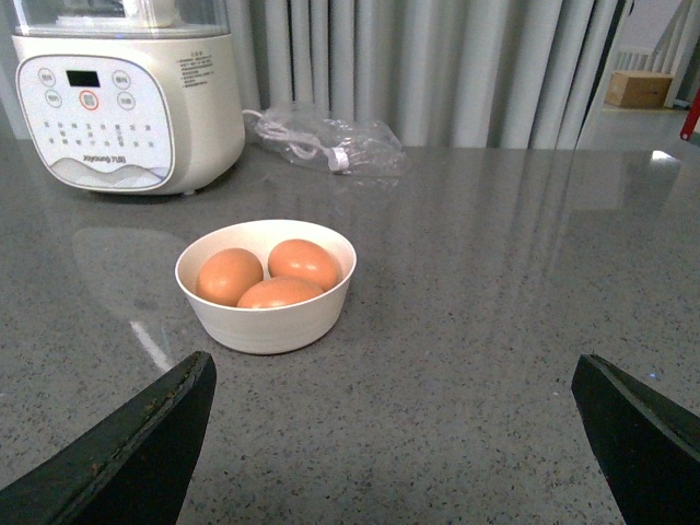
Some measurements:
the bowl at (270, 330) distance along gripper axis:
13 cm.
the egg at (295, 257) L-R distance from jaws:
5 cm left.
the bowl side-to-side offset from the gripper axis:
6 cm left.
approach-axis distance from the fingertips to the egg at (295, 257):
19 cm.
